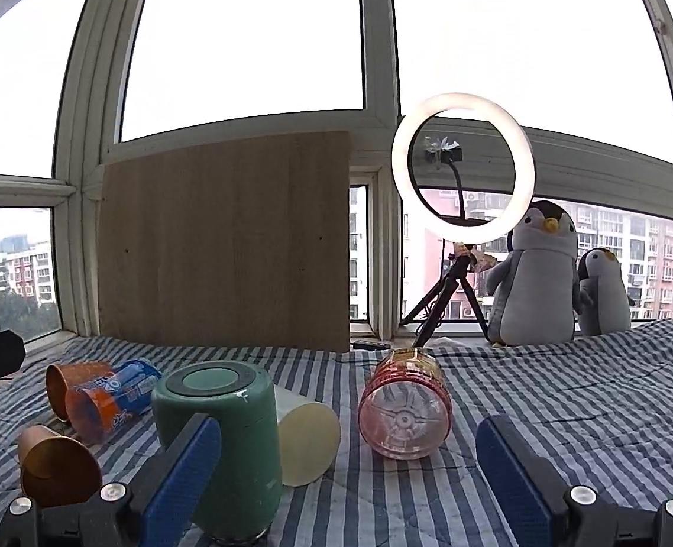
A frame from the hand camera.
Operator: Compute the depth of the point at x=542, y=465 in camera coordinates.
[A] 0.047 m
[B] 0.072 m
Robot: B
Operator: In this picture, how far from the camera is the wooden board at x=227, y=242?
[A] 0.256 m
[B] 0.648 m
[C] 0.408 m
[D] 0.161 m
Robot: B
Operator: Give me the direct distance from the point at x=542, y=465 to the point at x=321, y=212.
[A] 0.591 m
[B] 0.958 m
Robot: A
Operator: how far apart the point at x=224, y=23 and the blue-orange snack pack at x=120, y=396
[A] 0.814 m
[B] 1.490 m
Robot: A
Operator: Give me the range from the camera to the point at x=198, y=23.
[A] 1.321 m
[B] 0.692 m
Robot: B
